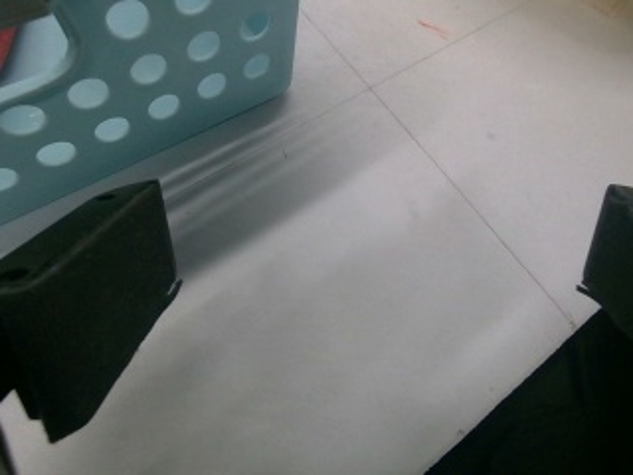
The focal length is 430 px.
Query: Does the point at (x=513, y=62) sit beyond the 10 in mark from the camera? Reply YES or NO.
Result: NO
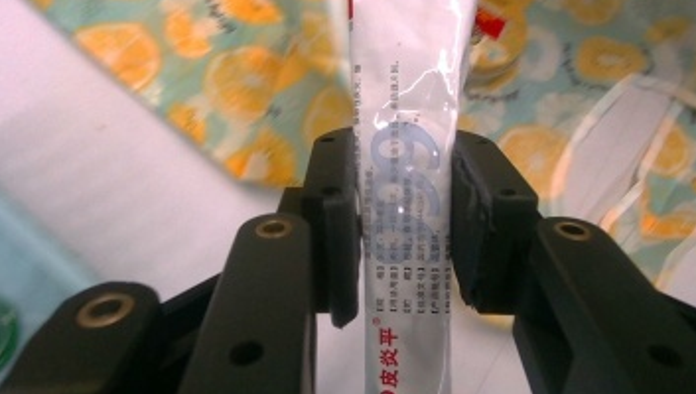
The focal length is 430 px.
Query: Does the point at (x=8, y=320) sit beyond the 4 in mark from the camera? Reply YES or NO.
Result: YES
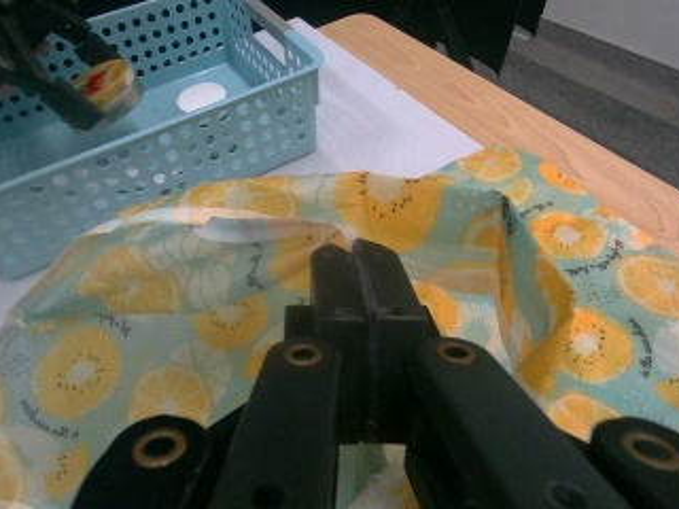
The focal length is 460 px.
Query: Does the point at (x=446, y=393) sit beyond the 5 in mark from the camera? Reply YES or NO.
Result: NO
